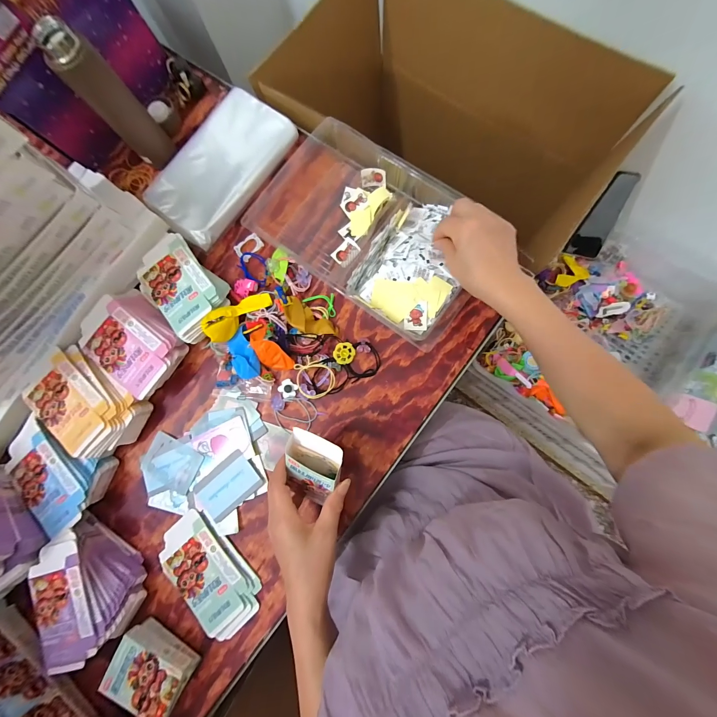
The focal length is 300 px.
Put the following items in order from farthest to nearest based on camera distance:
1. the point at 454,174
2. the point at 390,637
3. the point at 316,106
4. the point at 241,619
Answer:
the point at 454,174 → the point at 316,106 → the point at 241,619 → the point at 390,637

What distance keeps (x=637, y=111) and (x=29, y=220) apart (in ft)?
2.740

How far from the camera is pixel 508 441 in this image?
48.3cm

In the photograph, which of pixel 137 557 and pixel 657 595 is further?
pixel 137 557

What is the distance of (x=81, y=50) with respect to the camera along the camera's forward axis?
1.222 ft

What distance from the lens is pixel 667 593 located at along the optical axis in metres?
0.152

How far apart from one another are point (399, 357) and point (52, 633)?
571 millimetres

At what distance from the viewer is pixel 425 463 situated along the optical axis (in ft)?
1.535

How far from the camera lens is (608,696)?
0.143 m

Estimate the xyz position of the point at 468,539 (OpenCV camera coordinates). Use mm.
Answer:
(88, 145, 242)

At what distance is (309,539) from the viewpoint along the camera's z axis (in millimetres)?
319

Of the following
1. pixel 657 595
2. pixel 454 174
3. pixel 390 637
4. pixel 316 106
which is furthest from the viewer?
pixel 454 174

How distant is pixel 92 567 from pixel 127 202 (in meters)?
0.511

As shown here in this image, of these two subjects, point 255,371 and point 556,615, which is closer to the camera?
point 556,615

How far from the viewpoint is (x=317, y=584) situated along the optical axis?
306mm

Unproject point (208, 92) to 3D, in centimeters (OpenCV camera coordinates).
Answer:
(-26.8, -47.6, 54.0)

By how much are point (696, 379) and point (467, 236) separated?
2.151 ft

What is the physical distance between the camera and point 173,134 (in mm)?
526

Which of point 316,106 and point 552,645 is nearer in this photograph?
point 552,645

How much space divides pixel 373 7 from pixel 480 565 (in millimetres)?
921

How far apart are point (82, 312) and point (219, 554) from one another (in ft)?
1.330

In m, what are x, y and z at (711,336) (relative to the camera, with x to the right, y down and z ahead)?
(0.673, -0.043, 0.576)

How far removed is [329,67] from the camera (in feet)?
1.861
